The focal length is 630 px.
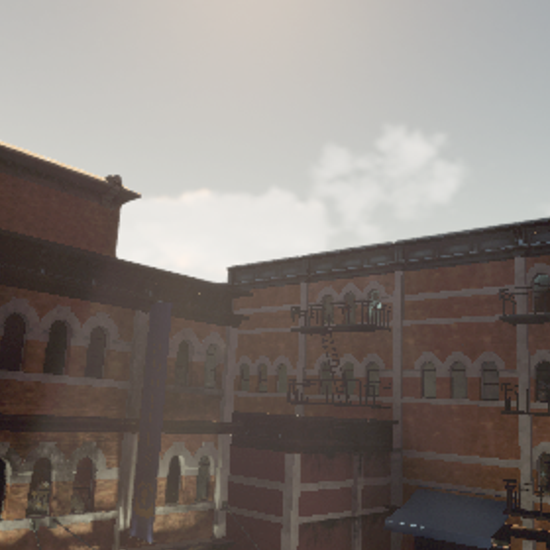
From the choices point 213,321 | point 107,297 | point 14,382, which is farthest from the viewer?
point 213,321

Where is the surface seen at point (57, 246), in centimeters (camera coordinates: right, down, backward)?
(-449, -56, -1273)

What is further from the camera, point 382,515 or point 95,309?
point 382,515

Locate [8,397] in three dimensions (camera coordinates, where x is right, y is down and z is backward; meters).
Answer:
(-5.23, 2.42, -12.03)

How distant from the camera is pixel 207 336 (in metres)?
16.2

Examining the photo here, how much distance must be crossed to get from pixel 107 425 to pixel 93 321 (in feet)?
7.55

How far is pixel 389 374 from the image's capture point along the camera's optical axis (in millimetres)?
20973

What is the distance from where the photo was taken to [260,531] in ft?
55.8

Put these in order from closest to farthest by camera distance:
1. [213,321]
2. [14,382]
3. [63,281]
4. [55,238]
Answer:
1. [14,382]
2. [63,281]
3. [213,321]
4. [55,238]

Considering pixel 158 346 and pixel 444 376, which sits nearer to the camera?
pixel 158 346

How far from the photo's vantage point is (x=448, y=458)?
19138 mm

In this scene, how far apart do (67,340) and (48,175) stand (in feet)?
30.0

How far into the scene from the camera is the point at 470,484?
1856 cm

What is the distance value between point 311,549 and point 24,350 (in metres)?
9.55

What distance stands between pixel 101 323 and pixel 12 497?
3.94 meters

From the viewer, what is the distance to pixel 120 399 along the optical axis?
1399 centimetres

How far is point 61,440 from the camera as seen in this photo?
504 inches

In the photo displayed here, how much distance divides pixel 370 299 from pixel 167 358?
9.33m

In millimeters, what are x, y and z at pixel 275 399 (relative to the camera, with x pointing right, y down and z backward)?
(-28, 4793, -23910)

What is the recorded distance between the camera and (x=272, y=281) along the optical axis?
2514 cm

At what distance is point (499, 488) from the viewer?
709 inches

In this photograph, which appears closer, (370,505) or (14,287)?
(14,287)

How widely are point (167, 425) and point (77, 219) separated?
31.2 feet
